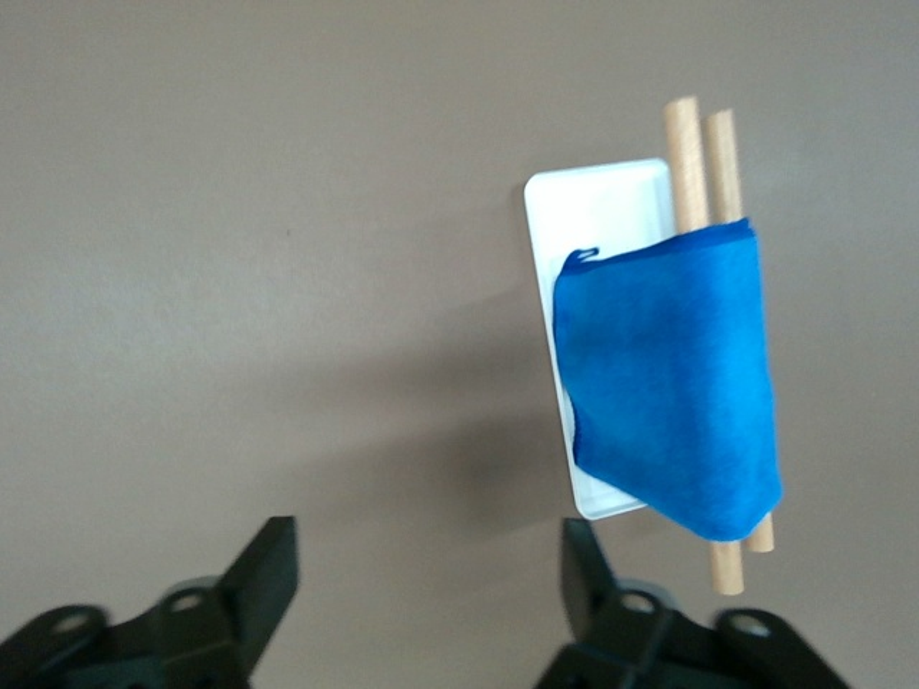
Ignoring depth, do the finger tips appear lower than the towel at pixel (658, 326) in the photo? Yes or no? Yes.
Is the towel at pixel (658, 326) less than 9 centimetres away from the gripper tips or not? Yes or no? No.
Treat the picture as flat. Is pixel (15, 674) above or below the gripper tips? Below.
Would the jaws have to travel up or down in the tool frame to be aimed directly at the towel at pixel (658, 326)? Up.
